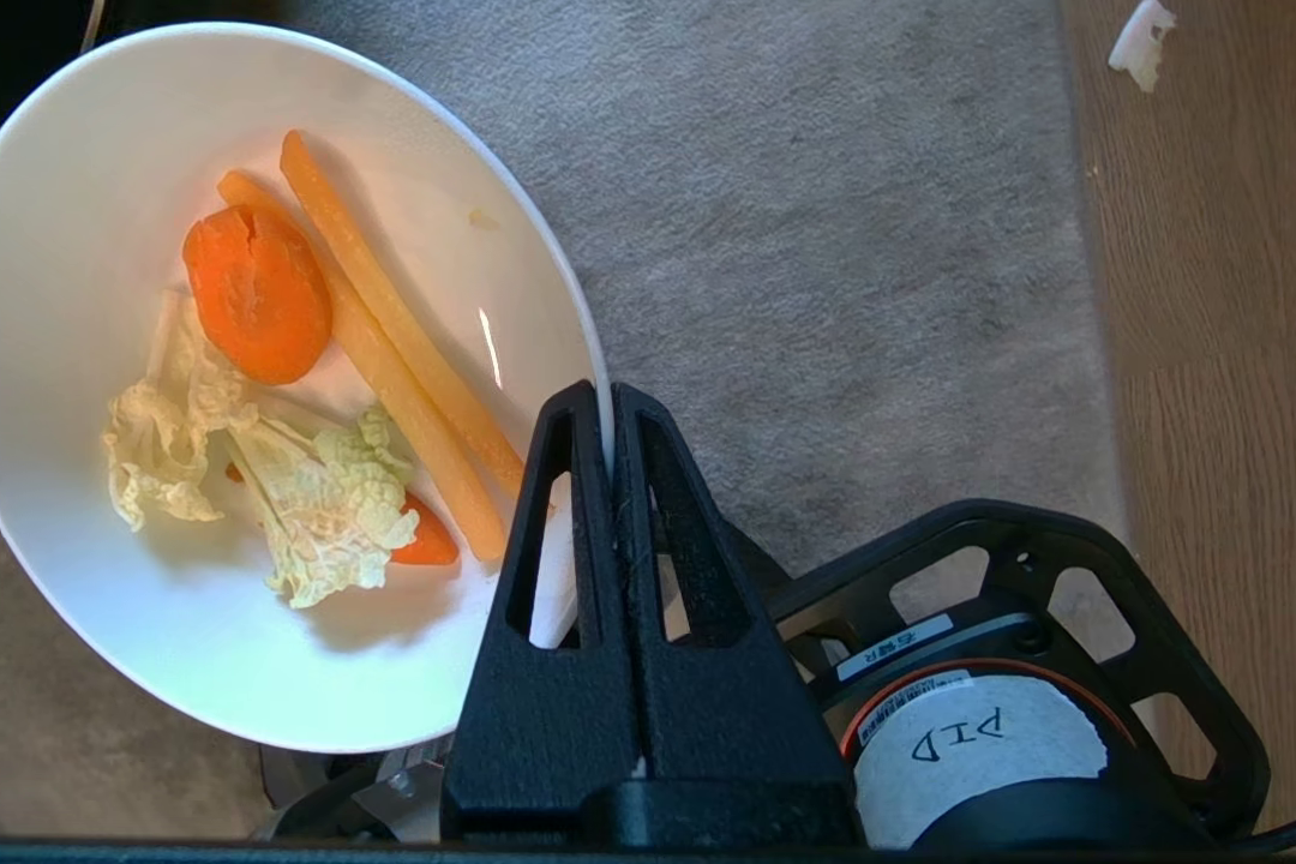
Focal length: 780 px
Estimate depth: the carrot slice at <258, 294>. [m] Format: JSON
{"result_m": 0.149}
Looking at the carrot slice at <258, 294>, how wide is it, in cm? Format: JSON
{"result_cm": 2.7}
